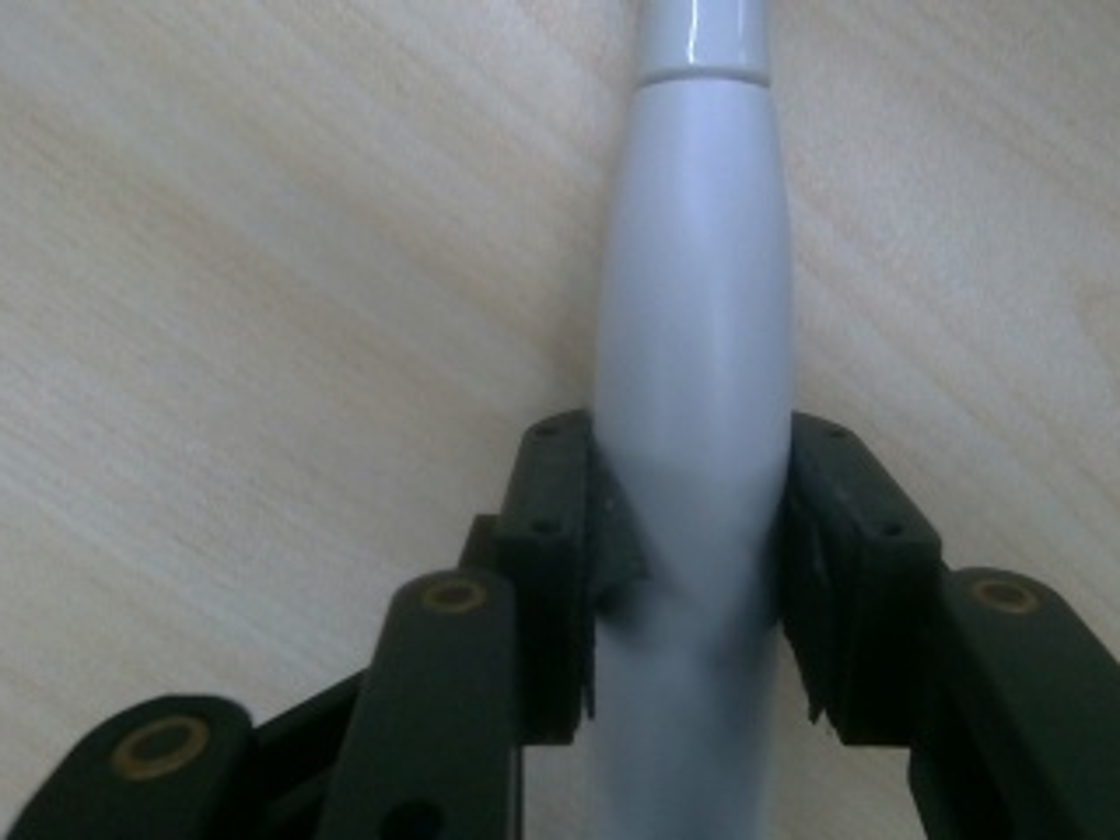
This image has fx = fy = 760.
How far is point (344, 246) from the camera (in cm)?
11.1
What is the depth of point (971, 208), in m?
0.111
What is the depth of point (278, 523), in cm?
11.8
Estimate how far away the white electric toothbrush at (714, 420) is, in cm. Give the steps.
True size ≈ 2.2 cm
Endpoints: (596, 420), (789, 420)
Apparent size = 789 - 596 = 193 px
Depth = focal length · true size / apparent size = 760 · 2.2 / 193 = 8.7 cm
